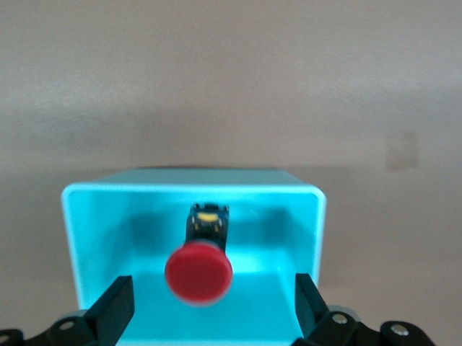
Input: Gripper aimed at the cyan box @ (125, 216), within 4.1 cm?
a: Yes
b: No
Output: b: No
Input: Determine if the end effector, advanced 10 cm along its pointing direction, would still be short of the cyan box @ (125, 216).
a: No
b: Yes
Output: a: No
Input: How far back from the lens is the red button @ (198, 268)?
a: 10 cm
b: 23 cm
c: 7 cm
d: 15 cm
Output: d: 15 cm
